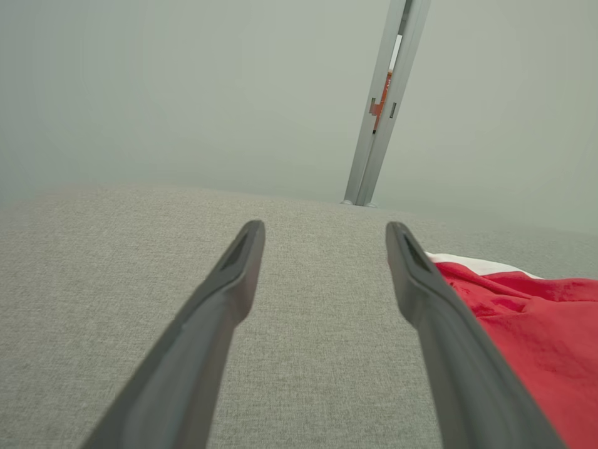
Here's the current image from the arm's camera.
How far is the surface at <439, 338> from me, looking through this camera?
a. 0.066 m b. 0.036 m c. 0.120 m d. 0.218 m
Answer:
a
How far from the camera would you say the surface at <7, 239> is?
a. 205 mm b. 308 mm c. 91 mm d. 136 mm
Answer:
b
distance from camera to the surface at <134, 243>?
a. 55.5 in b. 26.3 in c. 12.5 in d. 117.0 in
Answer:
c
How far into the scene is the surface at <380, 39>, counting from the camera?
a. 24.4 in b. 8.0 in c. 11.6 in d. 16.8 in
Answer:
a
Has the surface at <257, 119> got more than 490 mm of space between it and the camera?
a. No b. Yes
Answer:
b
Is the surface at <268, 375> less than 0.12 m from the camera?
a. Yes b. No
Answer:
b
